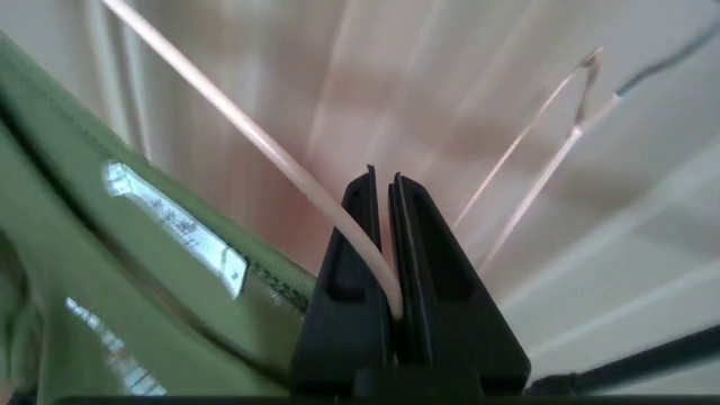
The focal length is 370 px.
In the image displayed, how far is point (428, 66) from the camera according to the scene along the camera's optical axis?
1.545ft

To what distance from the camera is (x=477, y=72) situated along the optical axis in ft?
1.523

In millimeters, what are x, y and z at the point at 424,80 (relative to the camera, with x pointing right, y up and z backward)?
(90, 164, -488)

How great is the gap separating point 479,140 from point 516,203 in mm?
159

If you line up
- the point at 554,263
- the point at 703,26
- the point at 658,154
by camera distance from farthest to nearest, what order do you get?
the point at 554,263
the point at 658,154
the point at 703,26

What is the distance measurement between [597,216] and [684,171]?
0.137m

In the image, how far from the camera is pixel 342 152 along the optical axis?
2.044ft

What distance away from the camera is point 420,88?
498 mm

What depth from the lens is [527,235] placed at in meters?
0.700

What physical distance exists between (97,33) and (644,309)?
3.478 feet

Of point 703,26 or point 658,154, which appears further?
point 658,154

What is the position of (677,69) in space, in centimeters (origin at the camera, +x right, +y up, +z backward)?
(37.7, 15.7, -42.3)

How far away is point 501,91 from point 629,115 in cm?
17.3

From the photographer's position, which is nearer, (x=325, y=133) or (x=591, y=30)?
(x=591, y=30)

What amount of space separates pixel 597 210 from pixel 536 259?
0.552 ft

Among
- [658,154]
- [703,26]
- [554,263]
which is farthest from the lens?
[554,263]

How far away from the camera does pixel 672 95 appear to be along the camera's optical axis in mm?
450

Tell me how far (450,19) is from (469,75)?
0.078 m

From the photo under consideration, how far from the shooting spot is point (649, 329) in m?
0.727

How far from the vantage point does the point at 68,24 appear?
463 mm

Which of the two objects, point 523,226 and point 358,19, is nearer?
point 358,19

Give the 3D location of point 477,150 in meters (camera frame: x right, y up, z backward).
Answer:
(0.184, 0.080, -0.560)

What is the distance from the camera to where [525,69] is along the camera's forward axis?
0.450 m
